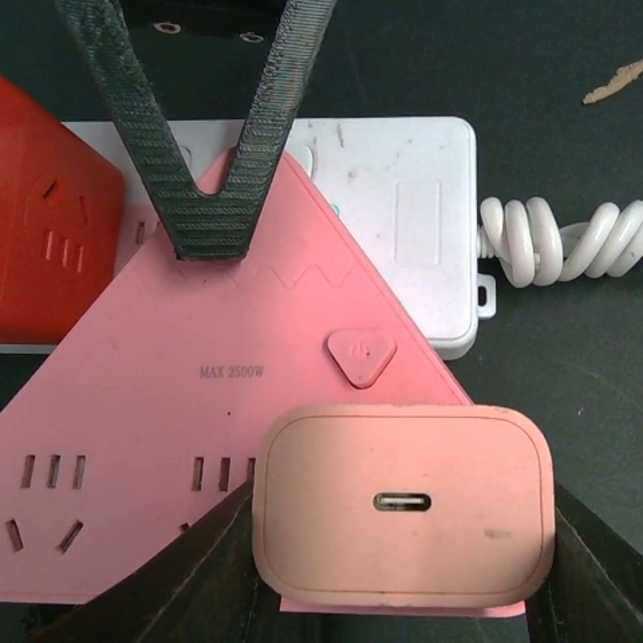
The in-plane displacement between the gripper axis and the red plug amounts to 93 mm to the left and 44 mm up.
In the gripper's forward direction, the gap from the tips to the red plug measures 62 mm.
